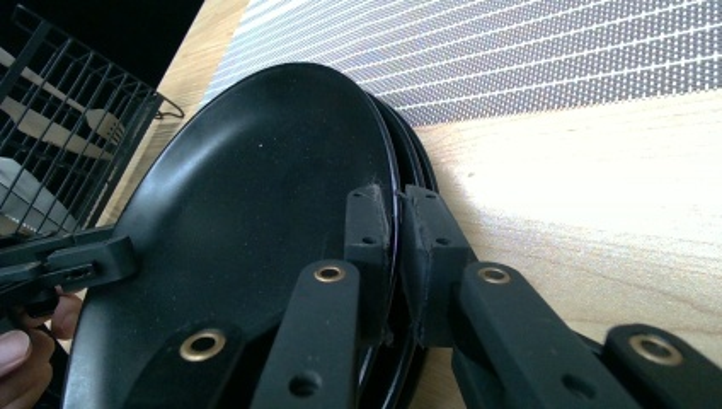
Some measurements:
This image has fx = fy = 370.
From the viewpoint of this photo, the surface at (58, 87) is 35.8 cm away.
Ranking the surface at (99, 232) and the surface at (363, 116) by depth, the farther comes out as the surface at (99, 232).
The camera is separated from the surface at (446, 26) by 20.0 cm.
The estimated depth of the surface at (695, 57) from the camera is 12.1 cm.
